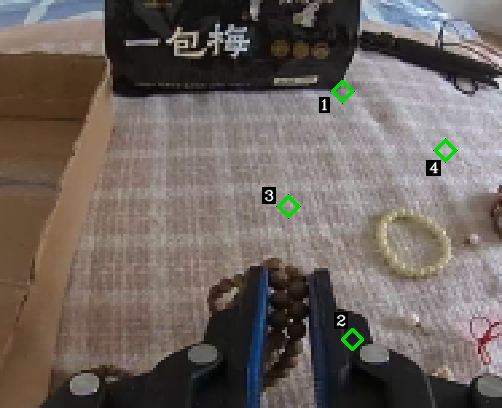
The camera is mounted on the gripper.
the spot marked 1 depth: 38.1 centimeters
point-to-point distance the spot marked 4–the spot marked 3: 17.9 centimeters
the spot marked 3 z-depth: 26.6 centimeters
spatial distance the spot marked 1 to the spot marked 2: 33.3 centimeters
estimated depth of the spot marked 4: 33.1 centimeters
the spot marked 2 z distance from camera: 9.3 centimeters
